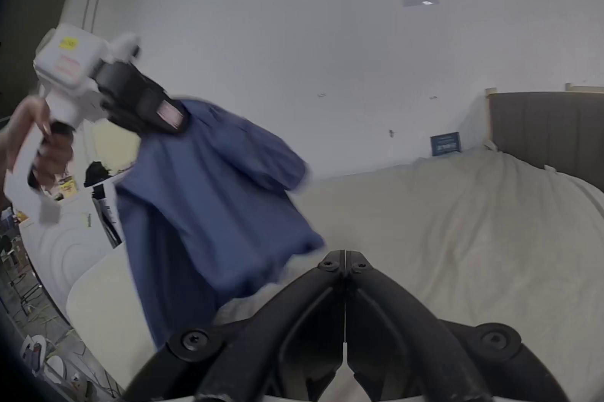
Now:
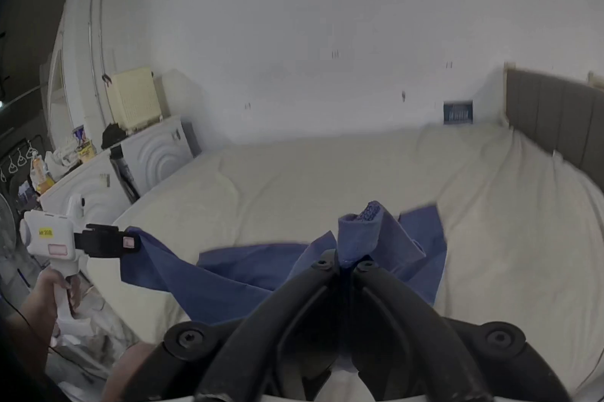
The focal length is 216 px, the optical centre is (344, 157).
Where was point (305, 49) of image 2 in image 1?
[292, 91]
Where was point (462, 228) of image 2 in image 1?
[474, 251]
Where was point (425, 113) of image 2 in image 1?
[412, 149]
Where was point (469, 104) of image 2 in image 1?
[455, 135]
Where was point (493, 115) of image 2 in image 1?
[480, 143]
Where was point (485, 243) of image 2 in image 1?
[500, 261]
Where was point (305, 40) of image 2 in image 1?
[292, 81]
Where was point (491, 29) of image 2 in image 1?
[470, 58]
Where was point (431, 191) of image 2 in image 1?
[435, 219]
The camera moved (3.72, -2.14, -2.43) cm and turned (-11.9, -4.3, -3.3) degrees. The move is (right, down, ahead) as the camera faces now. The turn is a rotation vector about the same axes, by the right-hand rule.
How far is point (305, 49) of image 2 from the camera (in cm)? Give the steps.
Match in image 1: (292, 91)
Lens distortion: too large to triangulate
Depth: about 112.4 cm
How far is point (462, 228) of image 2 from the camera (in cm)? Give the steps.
Match in image 1: (474, 251)
Lens distortion: too large to triangulate
Depth: about 42.8 cm
